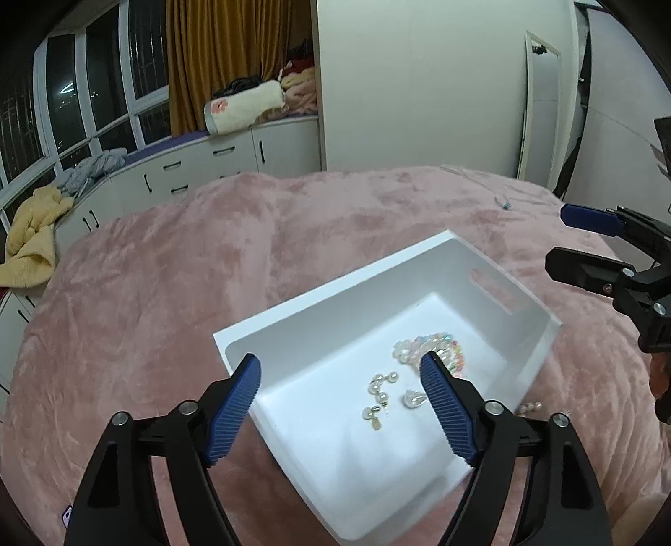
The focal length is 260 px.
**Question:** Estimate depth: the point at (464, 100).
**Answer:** Approx. 0.918 m.

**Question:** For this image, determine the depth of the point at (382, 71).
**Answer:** Approx. 0.787 m.

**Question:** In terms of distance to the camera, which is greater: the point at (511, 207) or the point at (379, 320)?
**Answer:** The point at (511, 207).

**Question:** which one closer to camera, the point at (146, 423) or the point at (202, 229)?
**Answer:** The point at (146, 423).

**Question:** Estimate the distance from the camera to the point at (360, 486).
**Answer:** Approx. 0.186 m.

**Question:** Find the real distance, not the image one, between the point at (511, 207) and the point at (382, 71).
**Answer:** Approx. 0.810 m.

